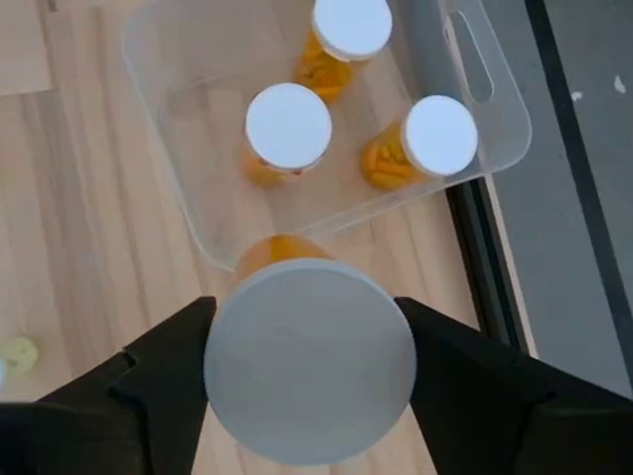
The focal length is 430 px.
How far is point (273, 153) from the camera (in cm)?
21.7
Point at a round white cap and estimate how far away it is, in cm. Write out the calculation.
Location: (311, 350)
Endpoints: (234, 438), (382, 290)
Size in the image = √((382 - 234)² + (438 - 290)²) = 209 px
Real size ≈ 4.2 cm
Distance = focal length · real size / size in the image = 430 · 4.2 / 209 = 8.6 cm
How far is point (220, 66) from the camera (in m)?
0.29
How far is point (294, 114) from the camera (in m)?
0.22
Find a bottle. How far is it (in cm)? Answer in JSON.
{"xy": [422, 151], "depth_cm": 23.3}
